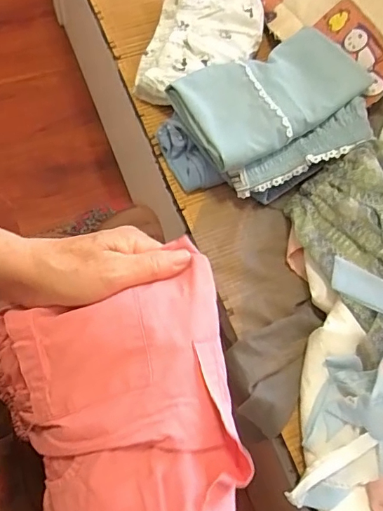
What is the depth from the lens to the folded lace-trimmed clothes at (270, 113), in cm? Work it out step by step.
Edges: (200, 152), (361, 65)
Actual size across the view ~ 26.0 cm
Apparent size = sqrt((361 - 200)**2 + (152 - 65)**2) = 183 px
Focal length ~ 460 px
Depth = focal length * actual size / apparent size = 460 * 26.0 / 183 = 65.4 cm
